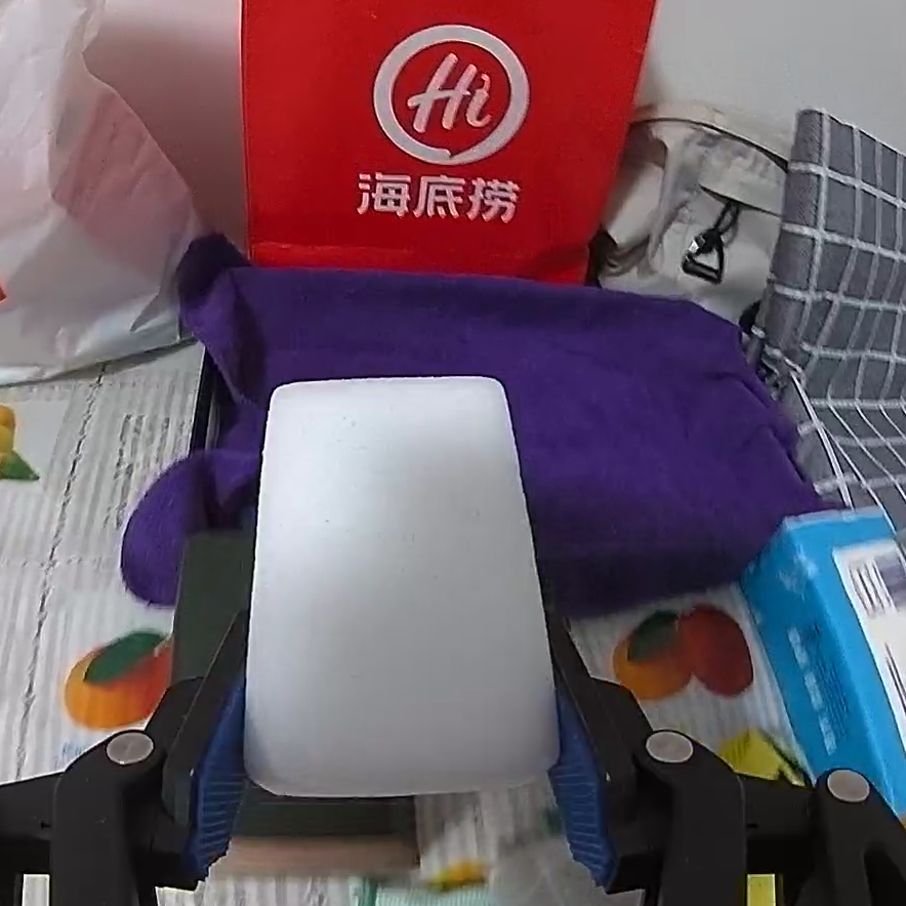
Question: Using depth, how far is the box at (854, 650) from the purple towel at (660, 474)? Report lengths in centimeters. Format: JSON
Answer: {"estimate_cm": 15.5}

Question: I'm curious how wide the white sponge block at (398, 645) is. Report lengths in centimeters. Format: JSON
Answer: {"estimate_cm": 4.8}

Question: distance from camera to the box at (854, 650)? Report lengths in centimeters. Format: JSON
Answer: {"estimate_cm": 22.1}

